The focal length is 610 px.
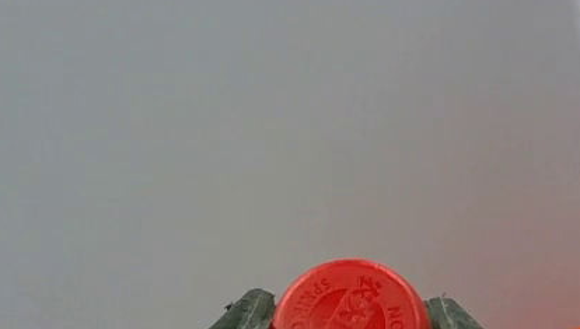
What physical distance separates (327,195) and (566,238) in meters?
0.29

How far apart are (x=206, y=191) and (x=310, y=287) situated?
54.0 cm

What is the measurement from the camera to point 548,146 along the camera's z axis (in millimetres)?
660

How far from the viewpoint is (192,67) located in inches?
24.80

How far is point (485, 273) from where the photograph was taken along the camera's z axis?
675mm

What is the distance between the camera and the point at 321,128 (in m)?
0.65

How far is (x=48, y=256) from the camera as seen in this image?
652 millimetres

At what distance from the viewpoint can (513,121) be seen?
2.147 feet

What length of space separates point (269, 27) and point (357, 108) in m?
0.12

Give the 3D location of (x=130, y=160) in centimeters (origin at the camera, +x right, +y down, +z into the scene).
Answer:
(-15.9, -0.2, 64.5)

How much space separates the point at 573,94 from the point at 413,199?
0.21 metres

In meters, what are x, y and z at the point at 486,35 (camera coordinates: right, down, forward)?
(0.209, -0.136, 0.639)

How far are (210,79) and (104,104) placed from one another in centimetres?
10.8

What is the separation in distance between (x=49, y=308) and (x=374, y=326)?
618 millimetres

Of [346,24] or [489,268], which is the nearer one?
[346,24]

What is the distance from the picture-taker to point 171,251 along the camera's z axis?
0.66m

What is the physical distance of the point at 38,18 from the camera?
2.032 ft

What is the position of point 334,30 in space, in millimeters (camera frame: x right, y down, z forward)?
(47, -134, 628)

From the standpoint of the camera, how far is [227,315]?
12.1 centimetres
